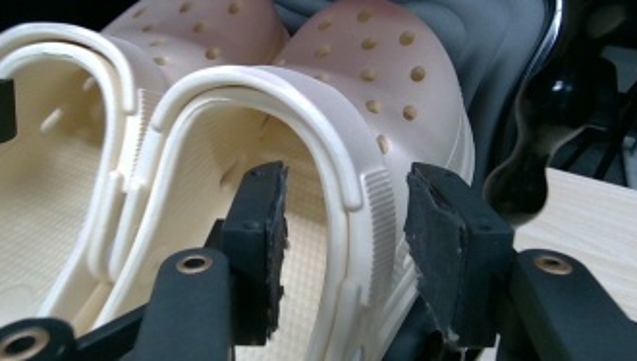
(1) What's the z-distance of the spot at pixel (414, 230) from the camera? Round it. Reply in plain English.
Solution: It's about 0.10 metres away.
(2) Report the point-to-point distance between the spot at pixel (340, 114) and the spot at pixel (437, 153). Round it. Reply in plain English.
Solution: Straight line: 0.08 metres.
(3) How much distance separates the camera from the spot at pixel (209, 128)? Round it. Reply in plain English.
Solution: It's roughly 0.15 metres from the lens.
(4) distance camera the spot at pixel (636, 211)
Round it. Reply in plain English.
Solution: 0.42 metres or so.
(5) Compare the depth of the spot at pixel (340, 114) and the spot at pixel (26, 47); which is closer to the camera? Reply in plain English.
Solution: The spot at pixel (340, 114) is closer to the camera.
